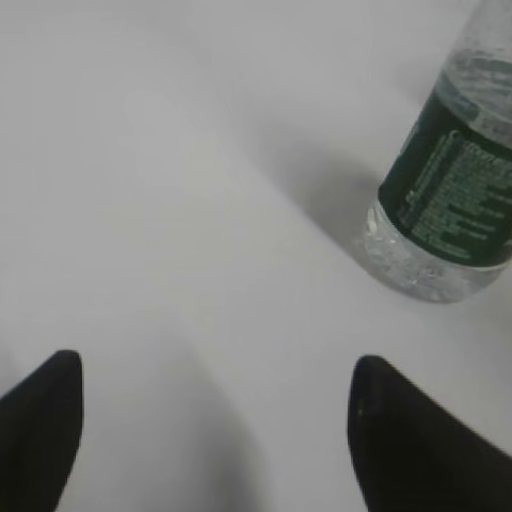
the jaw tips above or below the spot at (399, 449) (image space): above
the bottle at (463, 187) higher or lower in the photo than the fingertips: higher
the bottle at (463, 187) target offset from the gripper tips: right: 7 centimeters, up: 3 centimeters, forward: 5 centimeters
